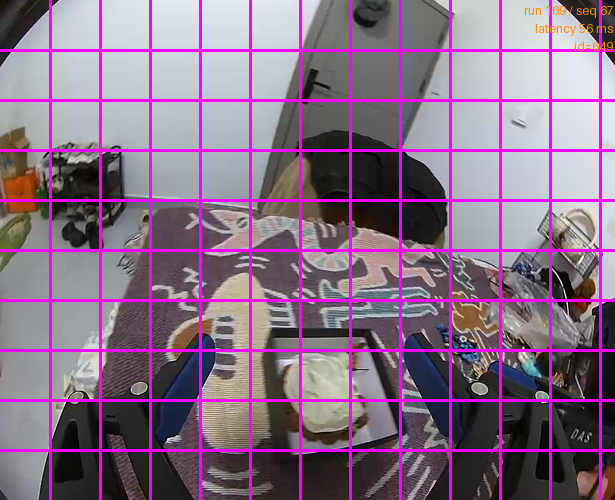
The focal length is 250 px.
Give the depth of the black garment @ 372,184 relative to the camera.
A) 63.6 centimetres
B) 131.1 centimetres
A
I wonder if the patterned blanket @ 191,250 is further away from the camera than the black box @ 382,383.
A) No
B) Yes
B
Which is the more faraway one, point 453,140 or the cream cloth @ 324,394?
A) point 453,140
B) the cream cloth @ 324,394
A
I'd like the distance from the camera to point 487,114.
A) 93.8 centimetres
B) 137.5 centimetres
A
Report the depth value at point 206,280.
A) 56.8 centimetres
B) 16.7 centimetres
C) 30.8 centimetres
C
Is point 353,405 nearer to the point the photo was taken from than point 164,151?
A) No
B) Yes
B
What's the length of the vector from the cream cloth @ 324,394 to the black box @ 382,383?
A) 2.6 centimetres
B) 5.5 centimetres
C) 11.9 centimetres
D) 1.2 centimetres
B
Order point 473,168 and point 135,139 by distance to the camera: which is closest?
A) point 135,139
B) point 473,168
B
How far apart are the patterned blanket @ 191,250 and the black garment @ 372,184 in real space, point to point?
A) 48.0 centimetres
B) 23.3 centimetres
A
